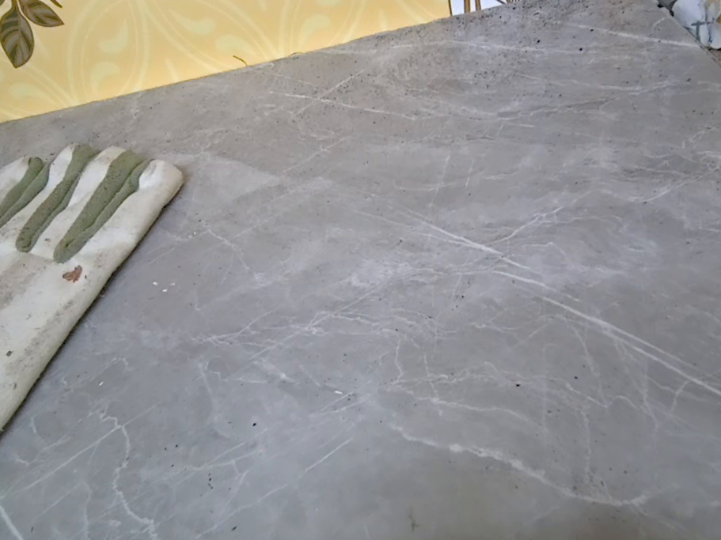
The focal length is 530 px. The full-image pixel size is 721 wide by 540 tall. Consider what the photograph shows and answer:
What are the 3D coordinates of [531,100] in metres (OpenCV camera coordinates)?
(0.107, -0.096, 0.333)

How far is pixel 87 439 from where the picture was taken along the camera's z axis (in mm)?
219

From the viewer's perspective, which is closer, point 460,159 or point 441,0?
point 460,159

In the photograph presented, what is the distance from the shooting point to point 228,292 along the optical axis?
26.4 centimetres

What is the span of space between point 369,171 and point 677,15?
0.862 ft

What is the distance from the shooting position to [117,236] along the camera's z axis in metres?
0.299

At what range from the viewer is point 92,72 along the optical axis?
0.475m

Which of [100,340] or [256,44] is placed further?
[256,44]

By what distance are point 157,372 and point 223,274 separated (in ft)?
0.191

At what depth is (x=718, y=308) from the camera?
0.200 meters

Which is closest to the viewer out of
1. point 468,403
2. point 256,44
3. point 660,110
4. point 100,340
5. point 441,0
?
point 468,403

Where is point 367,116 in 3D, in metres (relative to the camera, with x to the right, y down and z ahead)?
(0.007, -0.093, 0.363)

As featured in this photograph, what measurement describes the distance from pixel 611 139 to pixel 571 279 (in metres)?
0.106

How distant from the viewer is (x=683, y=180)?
0.843ft

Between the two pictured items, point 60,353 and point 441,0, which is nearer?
point 60,353

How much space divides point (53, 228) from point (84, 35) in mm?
208

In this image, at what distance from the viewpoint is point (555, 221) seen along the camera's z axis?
253 millimetres

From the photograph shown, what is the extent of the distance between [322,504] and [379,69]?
0.317 m

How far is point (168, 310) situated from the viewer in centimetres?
26.3

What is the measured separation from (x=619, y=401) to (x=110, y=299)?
242mm

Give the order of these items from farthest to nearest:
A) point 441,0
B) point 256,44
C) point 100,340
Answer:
point 256,44, point 441,0, point 100,340

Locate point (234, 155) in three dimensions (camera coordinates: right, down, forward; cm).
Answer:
(-8.0, -6.8, 36.2)

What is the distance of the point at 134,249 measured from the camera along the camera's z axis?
0.303 meters
